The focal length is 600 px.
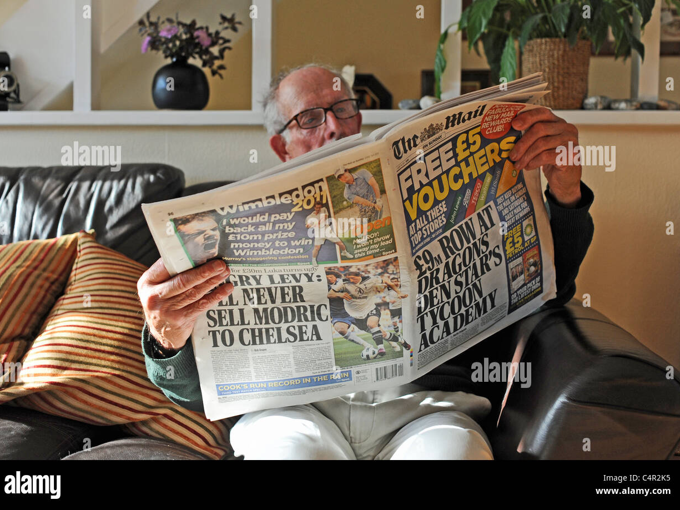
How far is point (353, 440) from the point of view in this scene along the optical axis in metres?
0.96

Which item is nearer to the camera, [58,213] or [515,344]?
[515,344]

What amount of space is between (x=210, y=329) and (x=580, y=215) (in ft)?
2.09

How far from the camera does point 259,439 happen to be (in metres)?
0.89

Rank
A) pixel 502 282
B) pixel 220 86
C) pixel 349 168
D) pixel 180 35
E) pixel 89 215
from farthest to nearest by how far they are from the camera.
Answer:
pixel 220 86
pixel 180 35
pixel 89 215
pixel 502 282
pixel 349 168

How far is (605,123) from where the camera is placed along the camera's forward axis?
1.53m

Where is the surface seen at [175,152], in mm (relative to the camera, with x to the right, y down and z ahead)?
(-472, -292, 1711)

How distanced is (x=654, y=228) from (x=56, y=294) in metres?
1.46

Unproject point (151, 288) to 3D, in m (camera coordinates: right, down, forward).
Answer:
(-0.25, 0.05, 0.79)

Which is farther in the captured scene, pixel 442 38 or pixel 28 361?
pixel 442 38

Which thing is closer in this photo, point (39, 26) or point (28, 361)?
point (28, 361)

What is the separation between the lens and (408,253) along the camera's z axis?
826mm

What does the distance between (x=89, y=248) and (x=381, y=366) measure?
0.70 meters

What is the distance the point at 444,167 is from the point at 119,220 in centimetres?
86

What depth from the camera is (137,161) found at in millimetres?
1719

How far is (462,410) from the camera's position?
982mm

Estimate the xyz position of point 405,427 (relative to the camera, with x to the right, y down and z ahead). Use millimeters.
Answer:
(103, 273, 945)

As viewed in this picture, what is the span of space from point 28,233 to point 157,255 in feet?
1.00

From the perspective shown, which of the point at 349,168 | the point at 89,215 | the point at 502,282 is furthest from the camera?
the point at 89,215

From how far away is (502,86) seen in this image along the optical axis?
0.84 metres

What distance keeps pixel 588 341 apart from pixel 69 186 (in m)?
1.20

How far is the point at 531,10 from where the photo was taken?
1532mm

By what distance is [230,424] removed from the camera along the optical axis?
42.5 inches
